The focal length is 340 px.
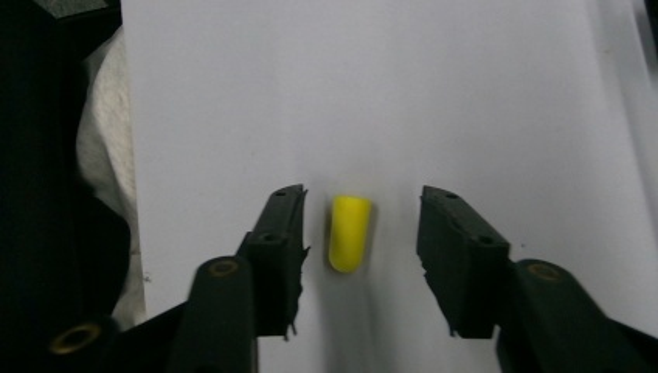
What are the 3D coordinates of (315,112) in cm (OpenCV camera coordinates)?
(-0.5, -2.6, 12.1)

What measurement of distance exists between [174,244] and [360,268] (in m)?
0.067

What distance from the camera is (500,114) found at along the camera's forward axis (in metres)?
0.116

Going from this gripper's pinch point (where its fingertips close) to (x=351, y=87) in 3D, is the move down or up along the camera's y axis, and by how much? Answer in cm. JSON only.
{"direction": "up", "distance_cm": 4.2}

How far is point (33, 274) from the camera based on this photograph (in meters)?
0.164

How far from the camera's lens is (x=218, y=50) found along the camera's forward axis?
4.97 inches

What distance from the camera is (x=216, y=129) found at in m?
0.123

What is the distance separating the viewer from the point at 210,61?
12.6 centimetres

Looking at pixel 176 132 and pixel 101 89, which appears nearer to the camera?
pixel 176 132

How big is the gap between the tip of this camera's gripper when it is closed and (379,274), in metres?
0.025

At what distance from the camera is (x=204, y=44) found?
12.7 cm

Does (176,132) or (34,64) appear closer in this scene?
(176,132)

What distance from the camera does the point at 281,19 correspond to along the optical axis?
4.94 inches

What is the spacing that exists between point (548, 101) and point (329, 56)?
0.255 ft

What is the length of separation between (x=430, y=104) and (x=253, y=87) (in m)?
0.064

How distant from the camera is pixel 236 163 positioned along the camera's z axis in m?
0.122

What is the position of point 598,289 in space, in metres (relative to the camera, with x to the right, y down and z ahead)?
(0.088, 0.034, 0.109)

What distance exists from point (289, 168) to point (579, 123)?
0.101 m

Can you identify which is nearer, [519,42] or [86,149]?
[519,42]

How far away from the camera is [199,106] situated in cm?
12.5

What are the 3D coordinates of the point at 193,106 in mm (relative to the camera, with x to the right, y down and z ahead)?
(-50, -30, 125)

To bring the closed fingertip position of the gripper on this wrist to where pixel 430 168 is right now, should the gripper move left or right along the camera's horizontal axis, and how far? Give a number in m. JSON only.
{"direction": "right", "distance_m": 0.026}

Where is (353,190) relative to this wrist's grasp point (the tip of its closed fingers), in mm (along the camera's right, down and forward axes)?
(0, -5, 5)

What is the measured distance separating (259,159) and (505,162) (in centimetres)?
8.5

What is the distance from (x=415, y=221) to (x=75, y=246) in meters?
0.184
